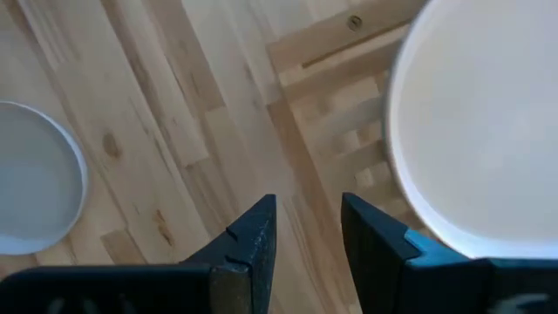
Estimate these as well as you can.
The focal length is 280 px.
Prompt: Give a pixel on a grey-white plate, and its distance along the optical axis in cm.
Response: [30, 178], 35 centimetres

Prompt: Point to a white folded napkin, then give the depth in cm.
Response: No white folded napkin visible

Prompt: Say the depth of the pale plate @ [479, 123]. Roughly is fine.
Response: 17 centimetres

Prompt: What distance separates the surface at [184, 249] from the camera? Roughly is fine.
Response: 37 centimetres

